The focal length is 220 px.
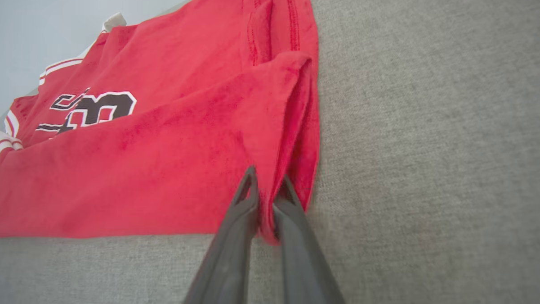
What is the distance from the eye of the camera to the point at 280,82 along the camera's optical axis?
0.380 feet

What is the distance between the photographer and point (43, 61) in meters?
0.565

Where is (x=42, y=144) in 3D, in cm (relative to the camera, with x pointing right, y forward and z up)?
(-17.6, 16.8, 0.6)

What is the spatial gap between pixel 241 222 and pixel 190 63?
0.148 metres

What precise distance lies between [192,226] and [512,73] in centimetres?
16.8

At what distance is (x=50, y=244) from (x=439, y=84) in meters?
0.258

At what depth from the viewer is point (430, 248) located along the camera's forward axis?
78 mm

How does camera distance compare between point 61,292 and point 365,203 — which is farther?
point 61,292

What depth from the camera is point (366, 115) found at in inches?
4.29

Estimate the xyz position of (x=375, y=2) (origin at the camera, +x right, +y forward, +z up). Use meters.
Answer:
(0.068, 0.144, 0.096)

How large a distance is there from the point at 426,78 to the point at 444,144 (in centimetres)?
3.6

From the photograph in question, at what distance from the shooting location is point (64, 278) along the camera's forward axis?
13.1cm

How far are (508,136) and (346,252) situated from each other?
0.080 metres

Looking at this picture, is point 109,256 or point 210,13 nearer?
point 109,256

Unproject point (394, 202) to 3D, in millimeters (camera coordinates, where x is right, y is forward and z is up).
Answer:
(51, 89, -21)

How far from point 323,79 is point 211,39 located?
10.8 cm

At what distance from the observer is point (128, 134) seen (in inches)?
5.94

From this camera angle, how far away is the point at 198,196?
11.9 cm

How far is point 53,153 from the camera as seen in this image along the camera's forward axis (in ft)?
0.538

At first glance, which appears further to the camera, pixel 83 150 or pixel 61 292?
pixel 83 150

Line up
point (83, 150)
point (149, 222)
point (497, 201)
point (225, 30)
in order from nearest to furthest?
point (497, 201) < point (149, 222) < point (83, 150) < point (225, 30)

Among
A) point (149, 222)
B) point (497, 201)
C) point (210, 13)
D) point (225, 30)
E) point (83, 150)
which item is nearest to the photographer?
point (497, 201)

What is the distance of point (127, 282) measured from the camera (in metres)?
0.115
